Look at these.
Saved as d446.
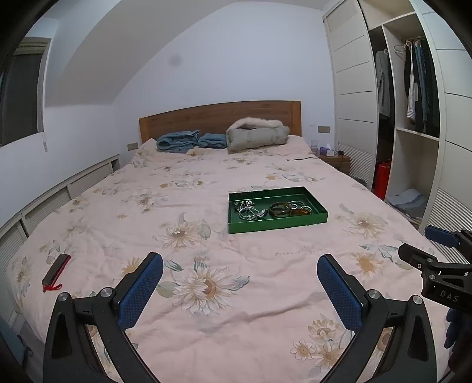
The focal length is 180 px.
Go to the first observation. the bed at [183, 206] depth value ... 67.4 centimetres
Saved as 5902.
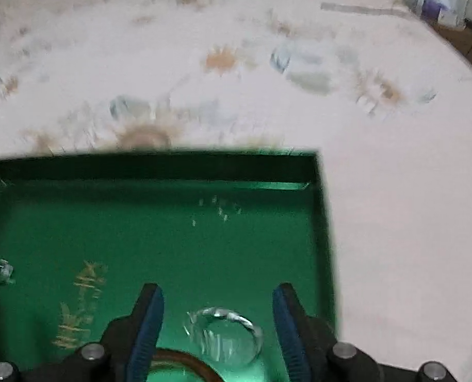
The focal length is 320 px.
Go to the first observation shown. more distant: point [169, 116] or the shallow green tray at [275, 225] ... point [169, 116]
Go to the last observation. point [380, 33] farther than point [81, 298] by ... 32.1 centimetres
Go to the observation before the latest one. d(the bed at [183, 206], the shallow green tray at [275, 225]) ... 36.5 centimetres
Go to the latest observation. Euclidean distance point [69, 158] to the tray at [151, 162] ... 7.2 centimetres
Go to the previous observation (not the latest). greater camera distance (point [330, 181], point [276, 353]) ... point [330, 181]
